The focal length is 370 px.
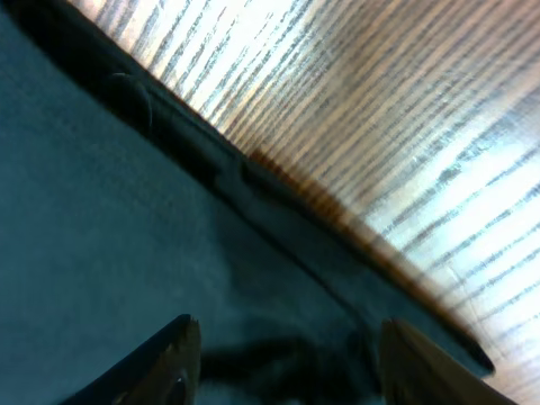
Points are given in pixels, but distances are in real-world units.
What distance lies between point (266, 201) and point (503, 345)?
0.107 meters

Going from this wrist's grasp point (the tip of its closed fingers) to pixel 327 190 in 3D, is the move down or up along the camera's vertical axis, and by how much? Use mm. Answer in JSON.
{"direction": "up", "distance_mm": 38}

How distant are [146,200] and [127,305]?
0.053m

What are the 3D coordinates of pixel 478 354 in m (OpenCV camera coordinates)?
(0.081, 0.059, 0.136)

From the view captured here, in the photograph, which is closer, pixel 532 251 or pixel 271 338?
pixel 532 251

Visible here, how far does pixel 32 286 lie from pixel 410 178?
154 millimetres

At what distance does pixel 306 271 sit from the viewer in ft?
0.425

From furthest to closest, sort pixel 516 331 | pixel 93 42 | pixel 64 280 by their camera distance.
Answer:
pixel 64 280 → pixel 516 331 → pixel 93 42

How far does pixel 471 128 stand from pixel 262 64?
0.197ft

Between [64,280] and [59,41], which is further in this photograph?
[64,280]

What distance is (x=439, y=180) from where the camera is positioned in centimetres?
10.6

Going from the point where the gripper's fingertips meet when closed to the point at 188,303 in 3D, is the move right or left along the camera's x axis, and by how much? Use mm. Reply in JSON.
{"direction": "left", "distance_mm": 36}

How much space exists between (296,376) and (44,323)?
114 millimetres

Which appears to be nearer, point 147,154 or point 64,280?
point 147,154

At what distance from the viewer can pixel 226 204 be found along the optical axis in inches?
4.75

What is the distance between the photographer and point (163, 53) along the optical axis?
0.101 m

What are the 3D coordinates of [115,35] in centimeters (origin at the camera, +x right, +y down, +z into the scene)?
(-4.2, -4.6, 10.1)

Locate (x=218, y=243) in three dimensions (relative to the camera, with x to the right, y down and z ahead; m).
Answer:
(-0.018, 0.014, 0.129)

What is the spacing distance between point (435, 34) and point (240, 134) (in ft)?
0.192

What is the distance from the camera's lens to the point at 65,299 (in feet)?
0.511

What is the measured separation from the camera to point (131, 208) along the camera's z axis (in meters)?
0.127

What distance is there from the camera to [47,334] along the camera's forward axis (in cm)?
17.0

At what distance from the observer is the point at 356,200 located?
114mm

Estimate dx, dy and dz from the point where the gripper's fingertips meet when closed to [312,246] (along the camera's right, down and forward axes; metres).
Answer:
(0.010, -0.019, 0.029)

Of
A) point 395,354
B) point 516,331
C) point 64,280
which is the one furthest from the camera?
point 64,280

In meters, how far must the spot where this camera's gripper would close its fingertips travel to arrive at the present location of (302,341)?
0.058

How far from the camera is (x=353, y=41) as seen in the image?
92mm
